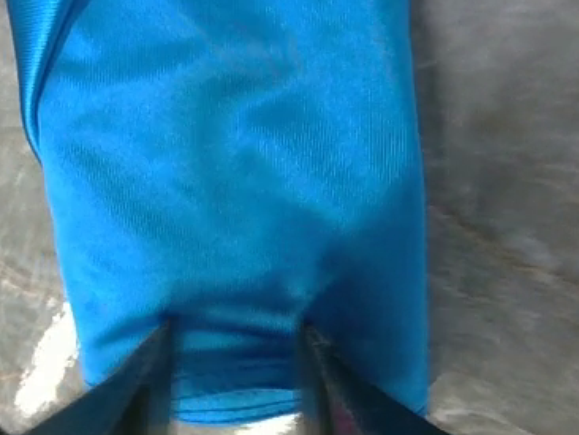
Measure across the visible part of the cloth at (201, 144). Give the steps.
True span ≈ 8.8 cm
Opposite edges: (35, 153), (417, 133)
Span in pixels = √((417 − 35)² + (153 − 133)²) = 383 px
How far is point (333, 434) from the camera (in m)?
0.097
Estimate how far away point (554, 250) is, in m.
0.129
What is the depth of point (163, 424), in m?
0.128
